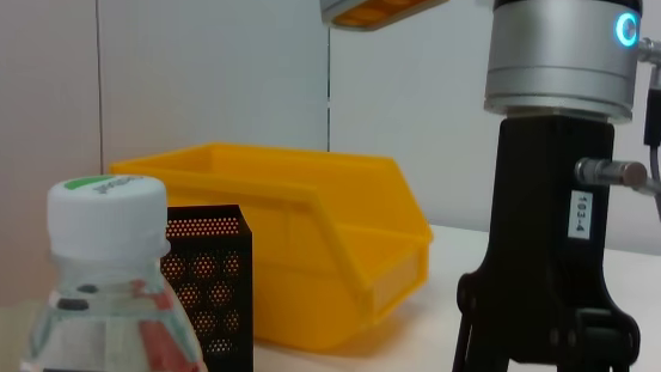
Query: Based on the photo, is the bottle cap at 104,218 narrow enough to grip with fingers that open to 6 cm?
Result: yes
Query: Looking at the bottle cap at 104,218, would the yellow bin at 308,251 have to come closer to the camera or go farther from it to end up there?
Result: closer
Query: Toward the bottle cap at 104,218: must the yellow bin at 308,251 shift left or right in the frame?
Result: left
